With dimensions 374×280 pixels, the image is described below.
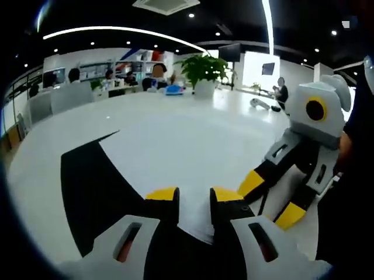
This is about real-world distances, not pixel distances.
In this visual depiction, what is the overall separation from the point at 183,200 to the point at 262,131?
292 mm

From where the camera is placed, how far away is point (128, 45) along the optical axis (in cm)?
370.9

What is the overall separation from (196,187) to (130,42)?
6031 mm

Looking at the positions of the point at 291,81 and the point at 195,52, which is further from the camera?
the point at 195,52

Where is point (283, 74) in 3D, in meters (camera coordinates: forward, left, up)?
(3.570, -3.694, 2.534)

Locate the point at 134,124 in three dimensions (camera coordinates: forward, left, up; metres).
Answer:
(0.304, 0.154, 0.031)

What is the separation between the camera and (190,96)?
2.746 feet

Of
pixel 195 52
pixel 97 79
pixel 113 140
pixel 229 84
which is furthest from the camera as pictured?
pixel 195 52

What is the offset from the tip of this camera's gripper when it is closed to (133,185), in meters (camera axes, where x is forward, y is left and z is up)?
(0.007, 0.069, -0.009)

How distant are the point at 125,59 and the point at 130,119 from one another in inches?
218.69

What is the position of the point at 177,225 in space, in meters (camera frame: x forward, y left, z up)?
(0.090, 0.014, -0.080)

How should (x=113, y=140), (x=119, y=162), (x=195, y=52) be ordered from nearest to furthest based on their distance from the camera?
(x=119, y=162)
(x=113, y=140)
(x=195, y=52)

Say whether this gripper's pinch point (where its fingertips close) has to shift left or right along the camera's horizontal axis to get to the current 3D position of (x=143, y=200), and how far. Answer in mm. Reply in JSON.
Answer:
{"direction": "left", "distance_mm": 51}

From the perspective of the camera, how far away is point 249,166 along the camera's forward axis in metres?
0.17

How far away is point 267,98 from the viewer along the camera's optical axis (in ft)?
4.50

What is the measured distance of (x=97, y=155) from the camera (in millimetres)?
172

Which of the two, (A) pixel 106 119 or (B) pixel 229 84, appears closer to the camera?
(A) pixel 106 119

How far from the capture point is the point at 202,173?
16.1 centimetres

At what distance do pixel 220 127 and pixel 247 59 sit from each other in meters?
5.41

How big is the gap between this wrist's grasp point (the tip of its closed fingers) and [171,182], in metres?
0.03

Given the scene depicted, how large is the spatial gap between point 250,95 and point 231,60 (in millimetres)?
872

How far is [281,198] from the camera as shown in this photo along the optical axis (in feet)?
0.38

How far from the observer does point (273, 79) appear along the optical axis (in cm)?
370.4

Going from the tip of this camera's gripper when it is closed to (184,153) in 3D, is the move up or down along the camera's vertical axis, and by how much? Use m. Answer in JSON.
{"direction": "up", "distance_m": 0.024}

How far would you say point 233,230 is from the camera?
48 millimetres

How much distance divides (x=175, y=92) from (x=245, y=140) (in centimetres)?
72.0
